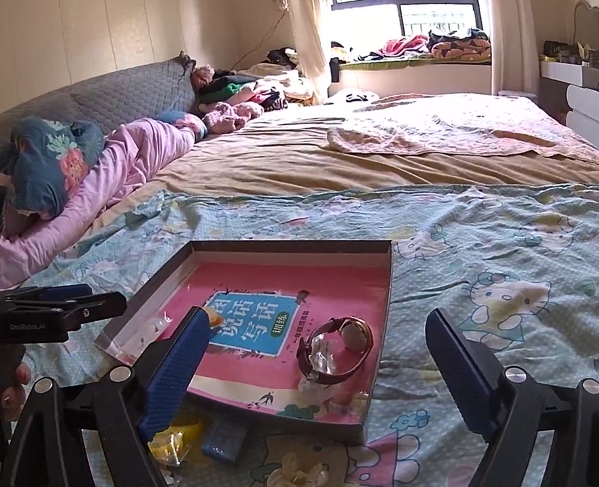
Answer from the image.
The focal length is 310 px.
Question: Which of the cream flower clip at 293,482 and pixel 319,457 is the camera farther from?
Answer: pixel 319,457

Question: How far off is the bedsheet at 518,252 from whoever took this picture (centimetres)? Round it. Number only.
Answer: 30

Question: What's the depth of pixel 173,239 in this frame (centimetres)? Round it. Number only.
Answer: 57

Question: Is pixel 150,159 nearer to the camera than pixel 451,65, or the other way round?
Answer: pixel 150,159

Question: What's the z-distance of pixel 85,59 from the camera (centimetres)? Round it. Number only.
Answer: 131

